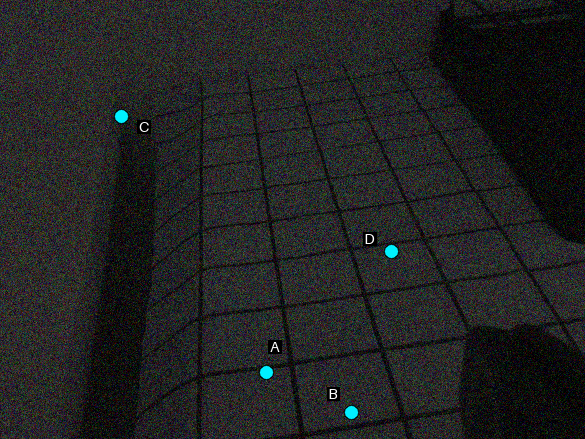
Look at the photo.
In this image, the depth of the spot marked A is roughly 32 cm.
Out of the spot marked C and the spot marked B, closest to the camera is the spot marked B.
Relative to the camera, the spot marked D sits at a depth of 38 cm.
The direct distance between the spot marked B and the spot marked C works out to 42 cm.
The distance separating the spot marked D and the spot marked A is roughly 12 cm.
